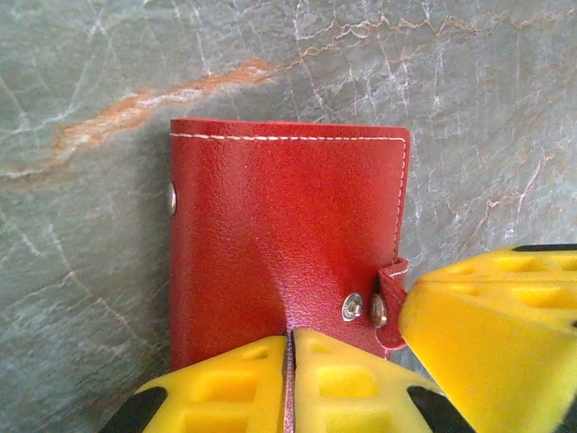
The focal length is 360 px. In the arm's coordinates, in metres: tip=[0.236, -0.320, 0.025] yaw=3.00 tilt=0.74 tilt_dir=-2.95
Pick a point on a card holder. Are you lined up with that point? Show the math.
Card holder: at (280, 225)
Where the gripper would land if lowered vertically: (256, 327)
Error right in the image ~ -0.003 m
Error up in the image ~ 0.034 m
Image right, in the arm's axes = (cos(yaw), sin(yaw)) = (cos(3.00), sin(3.00)) = (-0.990, 0.141)
Image up, in the arm's axes = (-sin(yaw), cos(yaw)) = (-0.141, -0.990)
Move = error right * image right + error up * image up = -0.003 * (-0.990, 0.141) + 0.034 * (-0.141, -0.990) = (-0.002, -0.034) m
New position = tip + move = (0.236, -0.320) + (-0.002, -0.034) = (0.234, -0.354) m
Distance to move = sqrt((-0.002)**2 + (-0.034)**2) = 0.034 m
Lined up (within 0.02 m)? 0.034 >= 0.02, so no
